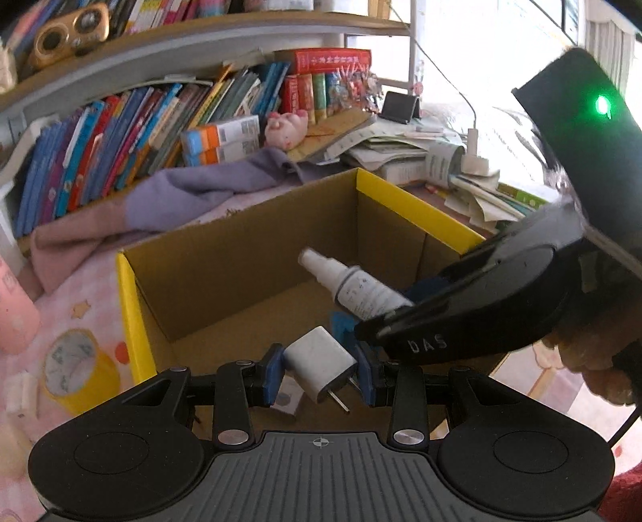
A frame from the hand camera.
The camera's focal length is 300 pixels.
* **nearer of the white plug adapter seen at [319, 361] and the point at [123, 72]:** The white plug adapter seen at [319, 361]
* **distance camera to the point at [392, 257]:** 0.294 m
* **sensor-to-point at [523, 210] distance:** 0.370 m
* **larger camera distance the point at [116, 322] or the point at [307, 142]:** The point at [307, 142]
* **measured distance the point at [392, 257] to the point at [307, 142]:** 0.364 m
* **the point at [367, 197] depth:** 0.288 m
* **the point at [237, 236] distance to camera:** 0.248 m
